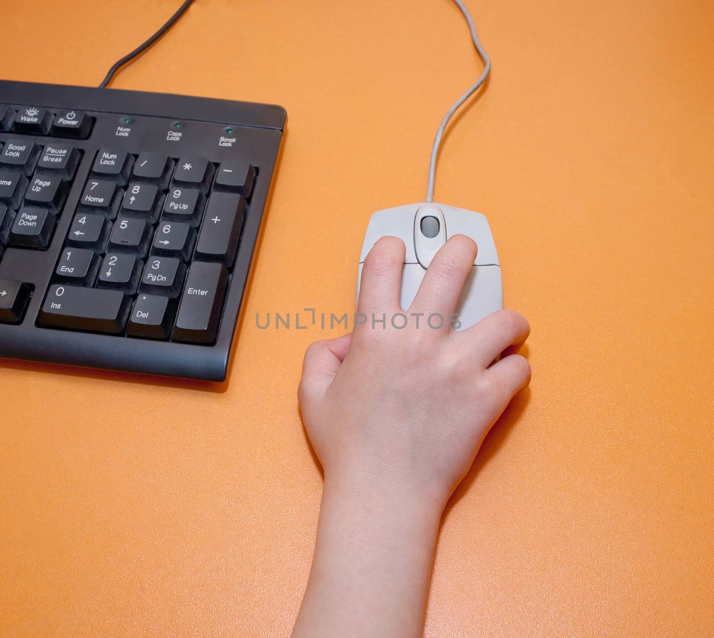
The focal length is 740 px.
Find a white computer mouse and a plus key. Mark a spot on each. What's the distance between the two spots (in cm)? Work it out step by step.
White computer mouse: at (425, 244), depth ≈ 34.1 cm
Plus key: at (221, 228), depth ≈ 34.4 cm
Offset in the image plane ≈ 9.5 cm
Depth offset = 34.4 - 34.1 = 0.3 cm
Distance = sqrt(offset in the image plane^2 + depth offset^2) = sqrt(9.5^2 + 0.3^2) = 9.5 cm
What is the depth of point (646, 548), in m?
0.301
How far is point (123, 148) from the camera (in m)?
0.368
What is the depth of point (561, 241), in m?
0.370
